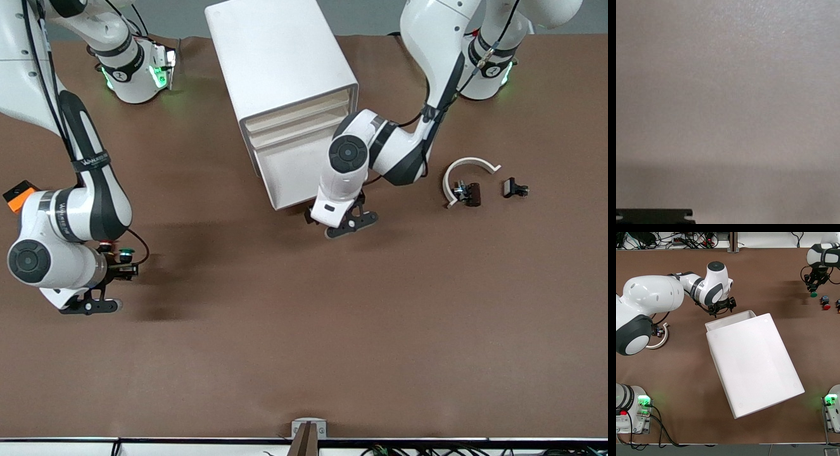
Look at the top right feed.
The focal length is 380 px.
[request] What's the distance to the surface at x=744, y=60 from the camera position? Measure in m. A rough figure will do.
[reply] 0.19
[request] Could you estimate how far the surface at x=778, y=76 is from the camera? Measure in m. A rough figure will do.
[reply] 0.20
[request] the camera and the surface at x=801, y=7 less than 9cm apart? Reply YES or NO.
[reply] NO
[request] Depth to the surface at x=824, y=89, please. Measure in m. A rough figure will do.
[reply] 0.20
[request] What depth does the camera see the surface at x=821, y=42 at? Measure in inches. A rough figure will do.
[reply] 8
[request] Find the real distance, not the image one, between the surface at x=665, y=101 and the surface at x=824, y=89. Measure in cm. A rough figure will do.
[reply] 8
